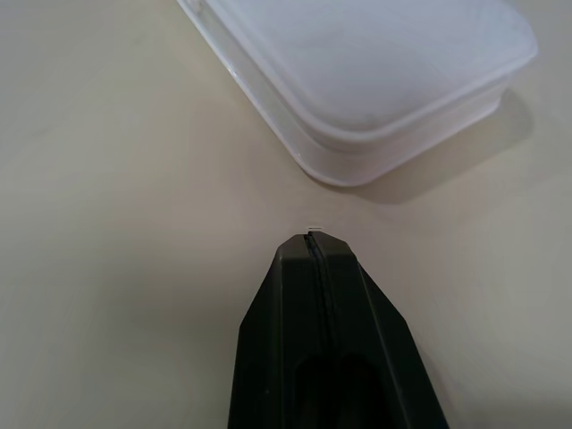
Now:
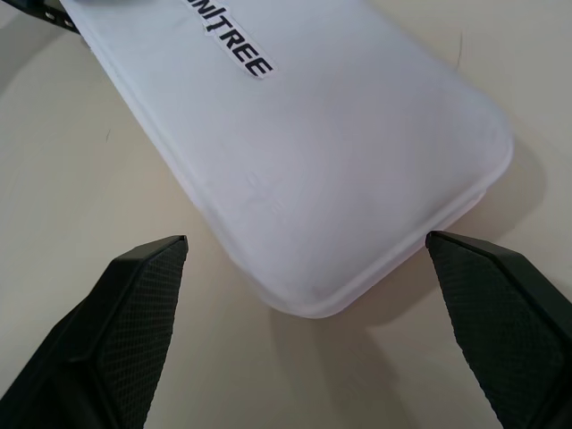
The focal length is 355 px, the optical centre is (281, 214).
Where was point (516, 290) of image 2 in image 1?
on the gripper
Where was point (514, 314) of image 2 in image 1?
on the gripper
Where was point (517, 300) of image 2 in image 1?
on the gripper
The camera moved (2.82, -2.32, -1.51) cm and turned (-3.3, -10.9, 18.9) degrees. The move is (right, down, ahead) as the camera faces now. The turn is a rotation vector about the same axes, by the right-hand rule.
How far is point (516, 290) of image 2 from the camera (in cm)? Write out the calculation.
In image 1: it moves with the camera, so can't triangulate
Depth: about 6.5 cm
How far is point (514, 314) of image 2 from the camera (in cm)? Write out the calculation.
In image 1: it moves with the camera, so can't triangulate
Depth: about 6.6 cm
